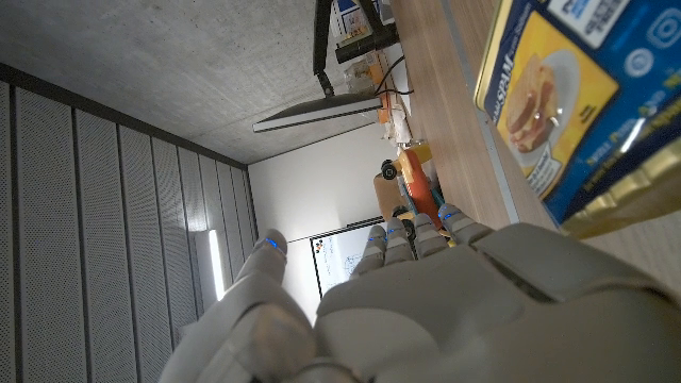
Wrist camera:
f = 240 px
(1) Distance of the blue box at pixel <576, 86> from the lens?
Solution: ~7.6 cm
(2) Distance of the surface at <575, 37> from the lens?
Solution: ~7.2 cm
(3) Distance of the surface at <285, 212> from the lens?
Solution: ~242.4 cm
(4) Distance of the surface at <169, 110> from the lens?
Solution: ~150.7 cm
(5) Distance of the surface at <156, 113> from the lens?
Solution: ~150.5 cm
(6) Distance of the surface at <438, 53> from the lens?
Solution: ~33.4 cm
